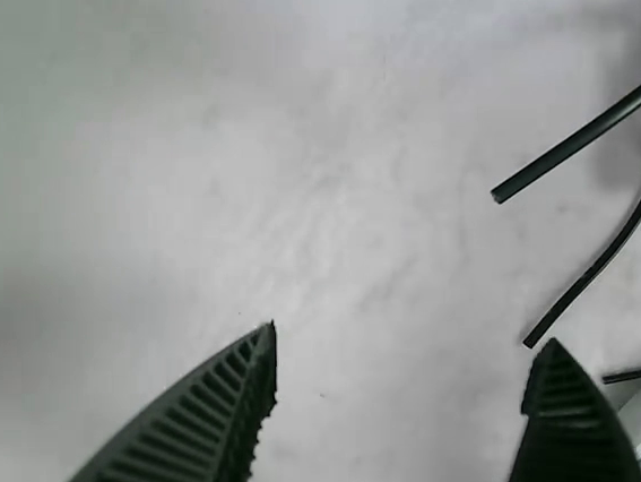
Tell me the distance from the camera to pixel [17, 104]. I need it in mm. A rough figure will do.
Maybe 217 mm.
Does pixel [114, 404] lie beyond 100 mm of the camera? Return a boolean.
true
Length of the straight line joining pixel [17, 104] and pixel [574, 277], in mm? A rough figure will do.
It comes to 260 mm.
Estimate depth: pixel [553, 3]. I need it in mm. A rough figure will do.
I'd estimate 232 mm.
what is distance of pixel [500, 168] to the camera
I need it in mm. A rough figure will do.
Roughly 235 mm.
